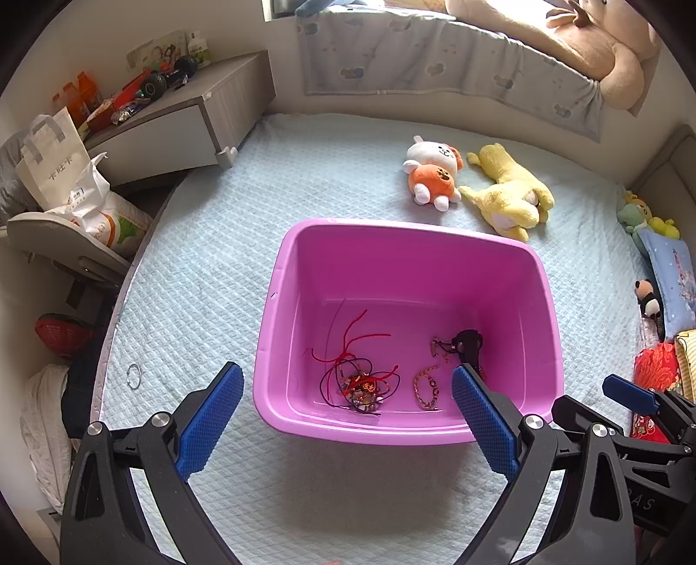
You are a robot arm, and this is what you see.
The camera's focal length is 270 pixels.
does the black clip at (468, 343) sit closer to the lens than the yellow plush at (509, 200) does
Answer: Yep.
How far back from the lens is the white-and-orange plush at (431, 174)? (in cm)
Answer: 52.6
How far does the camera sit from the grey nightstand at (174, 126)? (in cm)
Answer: 44.1
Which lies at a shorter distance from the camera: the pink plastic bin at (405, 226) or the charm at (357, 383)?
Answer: pink plastic bin
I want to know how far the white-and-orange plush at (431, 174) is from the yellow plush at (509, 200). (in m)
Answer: 0.191
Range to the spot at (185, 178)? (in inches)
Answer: 24.9
